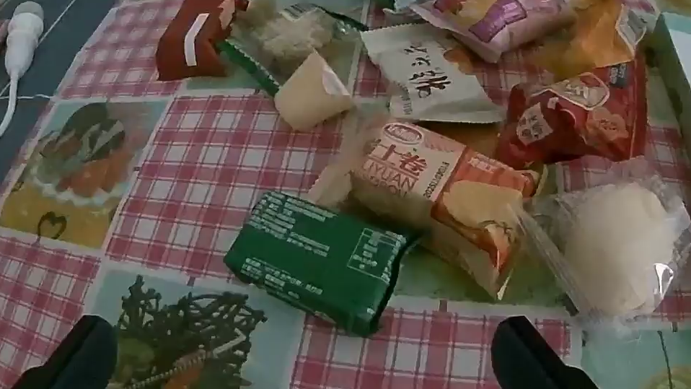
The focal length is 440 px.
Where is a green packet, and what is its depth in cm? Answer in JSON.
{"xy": [329, 265], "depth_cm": 18.1}
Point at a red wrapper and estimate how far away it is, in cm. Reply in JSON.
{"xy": [593, 112], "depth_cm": 16.3}
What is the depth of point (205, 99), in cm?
28.6
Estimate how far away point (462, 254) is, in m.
0.18
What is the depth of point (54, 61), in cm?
36.4
